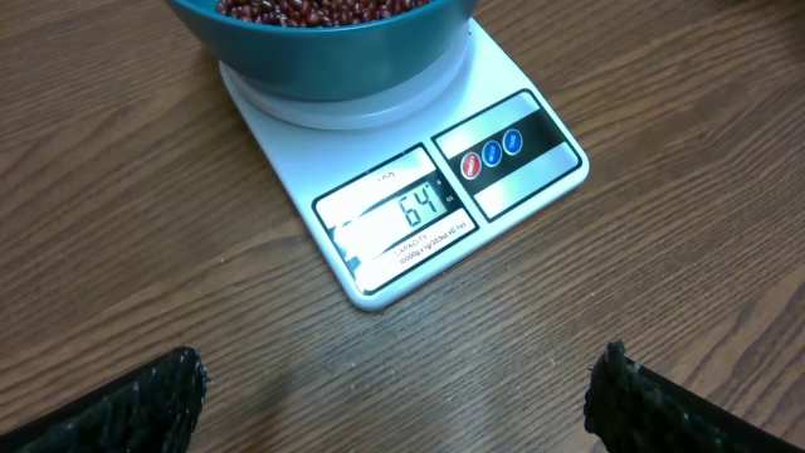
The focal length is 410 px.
So is the blue bowl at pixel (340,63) left of the fingers, or right of them? Use a full sentence. With the gripper as reference, the blue bowl sits to the left.
Does the white scale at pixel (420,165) lie closer than 300 mm to the tips of the claw? Write 1 for yes and 0 for no. 1
What's the distance to the blue bowl from the camera position? No need to be exact. Use a full sentence. Seen from the camera, the blue bowl lies at a depth of 160 mm.
